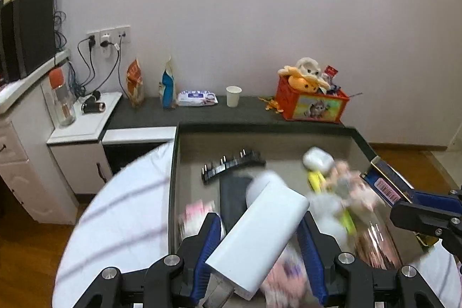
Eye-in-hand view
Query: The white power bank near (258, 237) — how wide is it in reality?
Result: ~2.2cm
